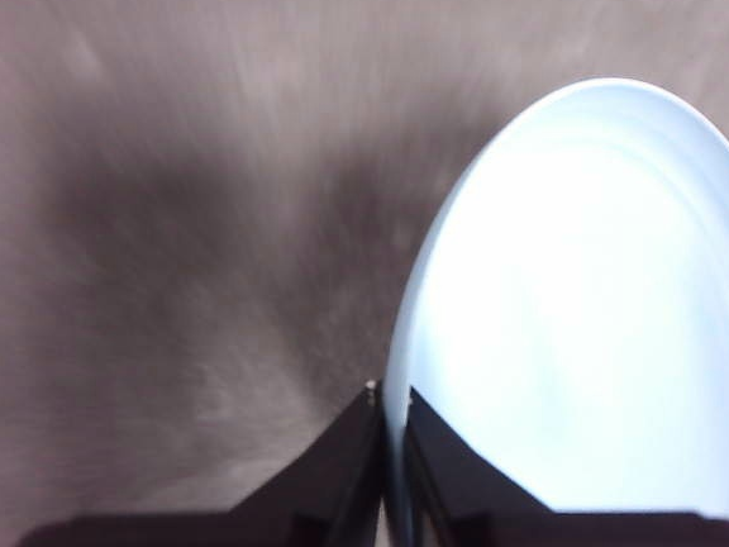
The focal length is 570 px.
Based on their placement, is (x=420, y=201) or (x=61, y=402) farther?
(x=420, y=201)

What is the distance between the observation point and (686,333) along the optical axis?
0.213 meters

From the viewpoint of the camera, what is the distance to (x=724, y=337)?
0.220 metres

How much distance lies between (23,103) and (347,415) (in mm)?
218

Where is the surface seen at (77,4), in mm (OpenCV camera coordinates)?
(-127, -119, 264)

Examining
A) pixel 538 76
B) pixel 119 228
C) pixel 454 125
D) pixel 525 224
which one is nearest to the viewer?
pixel 525 224

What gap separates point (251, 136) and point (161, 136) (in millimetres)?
38

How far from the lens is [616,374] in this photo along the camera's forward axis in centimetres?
19.3

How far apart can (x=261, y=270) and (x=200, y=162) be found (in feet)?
0.182

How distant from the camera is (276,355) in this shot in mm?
242

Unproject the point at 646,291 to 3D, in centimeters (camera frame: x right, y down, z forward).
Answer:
(10.2, 0.7, 20.5)

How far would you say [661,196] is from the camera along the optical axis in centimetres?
20.6

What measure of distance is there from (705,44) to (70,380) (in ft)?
1.312

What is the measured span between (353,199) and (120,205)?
0.327 feet

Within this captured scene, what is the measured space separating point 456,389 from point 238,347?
11.6cm

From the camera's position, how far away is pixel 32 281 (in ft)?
0.753

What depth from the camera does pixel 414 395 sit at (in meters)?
0.123

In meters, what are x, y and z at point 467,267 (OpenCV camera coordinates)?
(0.029, -0.002, 0.160)

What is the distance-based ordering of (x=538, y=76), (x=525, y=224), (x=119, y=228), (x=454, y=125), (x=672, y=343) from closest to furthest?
(x=525, y=224) < (x=672, y=343) < (x=119, y=228) < (x=454, y=125) < (x=538, y=76)

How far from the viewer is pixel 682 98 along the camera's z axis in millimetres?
343

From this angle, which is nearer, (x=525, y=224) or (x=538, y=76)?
(x=525, y=224)

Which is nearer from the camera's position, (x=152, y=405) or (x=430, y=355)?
(x=430, y=355)

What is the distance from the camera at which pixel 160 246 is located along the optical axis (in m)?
0.245
